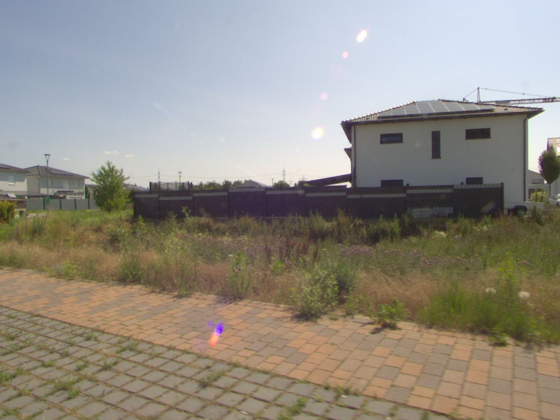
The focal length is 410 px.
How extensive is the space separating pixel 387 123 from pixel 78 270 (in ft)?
78.0

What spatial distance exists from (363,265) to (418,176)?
20.8 meters

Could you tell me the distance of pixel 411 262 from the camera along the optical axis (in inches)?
363

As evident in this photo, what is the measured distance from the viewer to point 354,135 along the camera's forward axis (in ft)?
91.9

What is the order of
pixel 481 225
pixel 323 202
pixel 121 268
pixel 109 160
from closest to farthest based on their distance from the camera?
1. pixel 121 268
2. pixel 481 225
3. pixel 323 202
4. pixel 109 160

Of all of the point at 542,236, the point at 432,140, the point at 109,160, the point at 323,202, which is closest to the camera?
the point at 542,236

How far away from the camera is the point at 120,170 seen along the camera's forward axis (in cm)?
3601

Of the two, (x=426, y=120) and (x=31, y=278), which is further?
(x=426, y=120)

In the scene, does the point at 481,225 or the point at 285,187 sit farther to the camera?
the point at 285,187

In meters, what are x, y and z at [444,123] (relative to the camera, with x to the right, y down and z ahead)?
(10.61, -5.35, 26.73)

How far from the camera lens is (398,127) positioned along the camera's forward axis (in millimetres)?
27416

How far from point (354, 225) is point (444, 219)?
4975 millimetres

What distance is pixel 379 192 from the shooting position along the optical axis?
24.3m

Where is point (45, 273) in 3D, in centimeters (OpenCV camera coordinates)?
(-457, 119, 780)

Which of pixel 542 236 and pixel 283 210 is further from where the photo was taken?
pixel 283 210

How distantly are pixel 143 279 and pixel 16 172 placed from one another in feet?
201

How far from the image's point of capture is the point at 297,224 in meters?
23.4

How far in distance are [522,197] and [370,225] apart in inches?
421

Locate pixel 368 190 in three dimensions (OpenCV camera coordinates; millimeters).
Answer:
(5204, -1100, 24449)

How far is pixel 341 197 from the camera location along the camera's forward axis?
24839mm

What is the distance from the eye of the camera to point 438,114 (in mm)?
26979

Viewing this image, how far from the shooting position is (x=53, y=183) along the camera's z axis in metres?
66.8

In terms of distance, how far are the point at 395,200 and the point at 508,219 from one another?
5.83 metres
